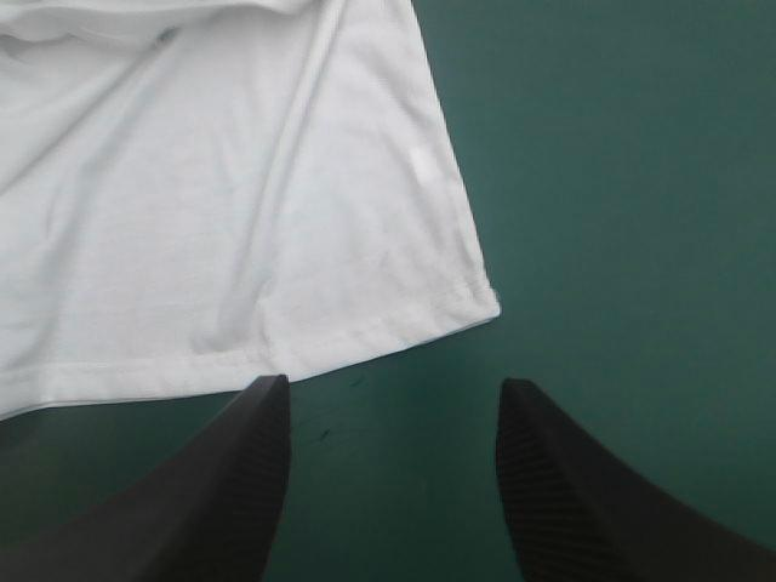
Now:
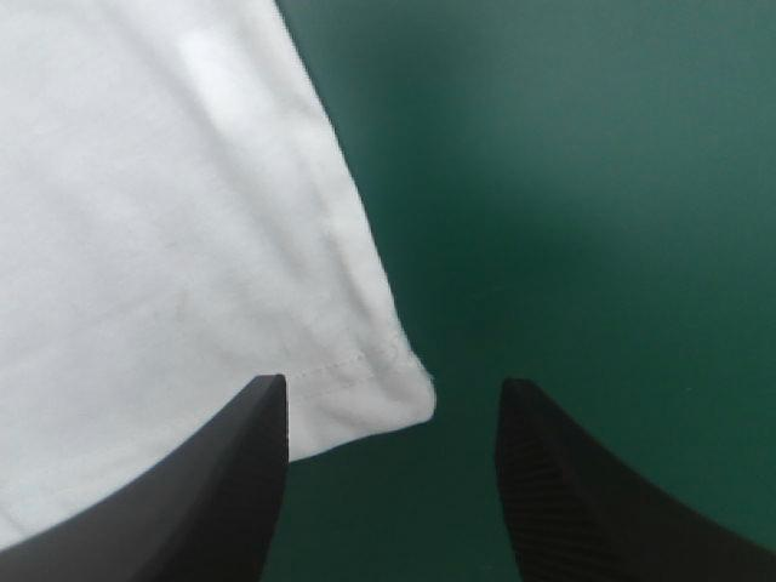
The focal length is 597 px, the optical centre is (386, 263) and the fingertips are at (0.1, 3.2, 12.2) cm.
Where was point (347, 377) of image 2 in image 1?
[459, 296]
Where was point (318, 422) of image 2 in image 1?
[442, 319]
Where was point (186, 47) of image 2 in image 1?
[411, 152]
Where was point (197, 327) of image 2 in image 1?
[389, 270]
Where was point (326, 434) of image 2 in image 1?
[447, 326]
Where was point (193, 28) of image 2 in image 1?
[415, 146]
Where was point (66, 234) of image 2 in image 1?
[341, 222]
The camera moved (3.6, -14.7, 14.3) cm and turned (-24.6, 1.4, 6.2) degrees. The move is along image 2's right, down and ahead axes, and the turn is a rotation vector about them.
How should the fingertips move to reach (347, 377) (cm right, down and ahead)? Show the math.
In image 1: (459, 296)
Lens distortion: small
With the camera's turn undone = (459, 296) rotated by (24.6, -1.4, -6.2) degrees = (438, 21)
Parallax in y = 21 - 377 = -356 px
Pixels from centre = 21 - 263 = -242 px
Depth = (focal length · move down - pixels from centre · move ahead) / parallax = (597 · (-14.7) - (-242) · 14.3) / (-356) = (-8775.9 - (-3460.6)) / (-356) = -5315.3 / (-356) = 14.9 cm
Right of the camera = (x - centre x) · depth / focal length = (347 - 386) · 14.9 / 597 = -1.0 cm
Down from the camera = (y - centre y) · depth / focal length = (377 - 263) · 14.9 / 597 = 2.8 cm
From the fingertips = (right, down, depth) - fingertips = (-1.0, 2.8, 14.9) - (0.1, 3.2, 12.2) = (-1.1, -0.4, 2.7) cm
Is that point where the fingertips would close? no
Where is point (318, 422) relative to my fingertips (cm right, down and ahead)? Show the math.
In image 1: (442, 319)
Lens distortion: small
With the camera's turn undone = (442, 319) rotated by (24.6, -1.4, -6.2) degrees = (421, 49)
Parallax in y = 49 - 422 = -373 px
Pixels from centre = 49 - 263 = -214 px
Depth = (focal length · move down - pixels from centre · move ahead) / parallax = (597 · (-14.7) - (-214) · 14.3) / (-373) = (-8775.9 - (-3060.2)) / (-373) = -5715.7 / (-373) = 15.3 cm
Right of the camera = (x - centre x) · depth / focal length = (318 - 386) · 15.3 / 597 = -1.7 cm
Down from the camera = (y - centre y) · depth / focal length = (422 - 263) · 15.3 / 597 = 4.1 cm
From the fingertips = (right, down, depth) - fingertips = (-1.7, 4.1, 15.3) - (0.1, 3.2, 12.2) = (-1.8, 0.9, 3.1) cm
Is that point where the fingertips would close? no
